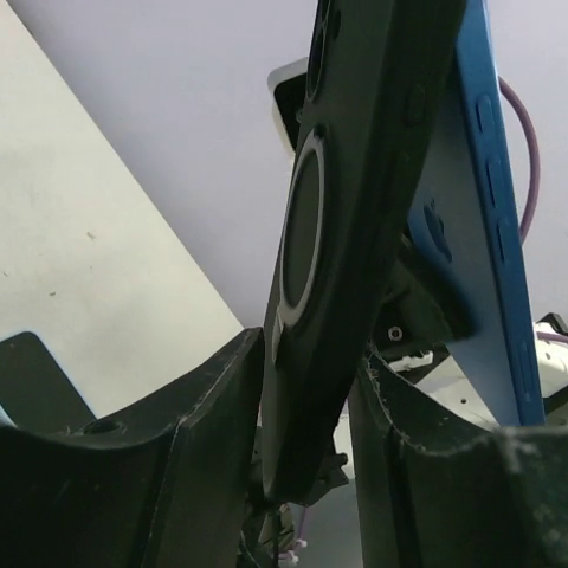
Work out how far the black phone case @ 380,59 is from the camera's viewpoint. Somewhere near 3.2 inches.
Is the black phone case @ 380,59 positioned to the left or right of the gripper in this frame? Right for the black phone case @ 380,59.
